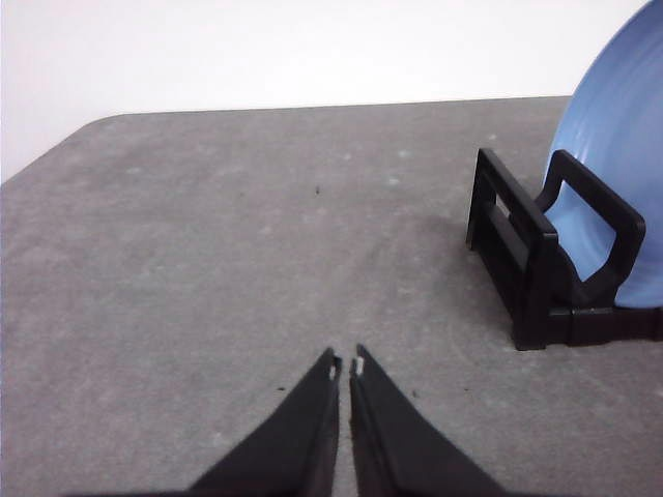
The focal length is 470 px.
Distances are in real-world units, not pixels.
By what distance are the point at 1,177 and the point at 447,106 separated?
66.7 centimetres

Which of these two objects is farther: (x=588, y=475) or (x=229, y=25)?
(x=229, y=25)

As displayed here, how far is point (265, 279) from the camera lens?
0.348 m

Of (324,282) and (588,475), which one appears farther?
(324,282)

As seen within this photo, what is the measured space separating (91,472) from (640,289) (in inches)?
11.83

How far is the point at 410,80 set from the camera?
68.1 centimetres

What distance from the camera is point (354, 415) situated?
9.5 cm

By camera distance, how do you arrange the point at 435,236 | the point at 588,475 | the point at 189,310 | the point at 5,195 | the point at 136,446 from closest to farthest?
the point at 588,475 → the point at 136,446 → the point at 189,310 → the point at 435,236 → the point at 5,195

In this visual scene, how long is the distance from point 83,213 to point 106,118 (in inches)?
12.66

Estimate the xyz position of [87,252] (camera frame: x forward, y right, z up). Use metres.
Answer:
(0.390, -0.212, -0.004)

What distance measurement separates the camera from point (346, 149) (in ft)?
1.831

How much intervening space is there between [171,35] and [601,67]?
551 mm

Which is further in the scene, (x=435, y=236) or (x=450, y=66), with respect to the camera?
(x=450, y=66)

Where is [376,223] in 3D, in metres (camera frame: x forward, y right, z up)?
(0.410, 0.028, 0.021)

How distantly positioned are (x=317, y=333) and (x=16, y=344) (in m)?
0.193

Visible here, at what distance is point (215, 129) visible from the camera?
63.6 centimetres

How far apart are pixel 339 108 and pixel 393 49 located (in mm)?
109

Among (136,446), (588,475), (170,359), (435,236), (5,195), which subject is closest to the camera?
(588,475)

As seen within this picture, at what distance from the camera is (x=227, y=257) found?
0.375 m

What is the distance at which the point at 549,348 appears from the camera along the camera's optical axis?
0.278 meters

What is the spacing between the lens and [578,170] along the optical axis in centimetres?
30.3

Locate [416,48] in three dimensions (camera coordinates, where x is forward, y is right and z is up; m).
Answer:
(0.658, 0.100, 0.278)

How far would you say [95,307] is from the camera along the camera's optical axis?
32.9 centimetres
